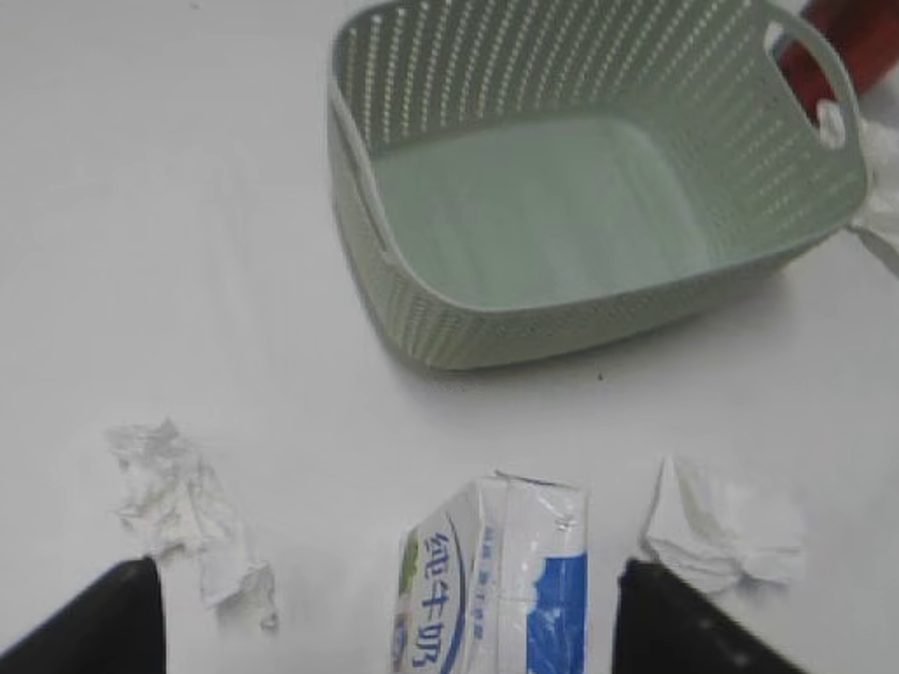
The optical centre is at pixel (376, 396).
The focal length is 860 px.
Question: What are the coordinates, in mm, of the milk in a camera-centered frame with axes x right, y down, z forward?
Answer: (35, 55, 258)

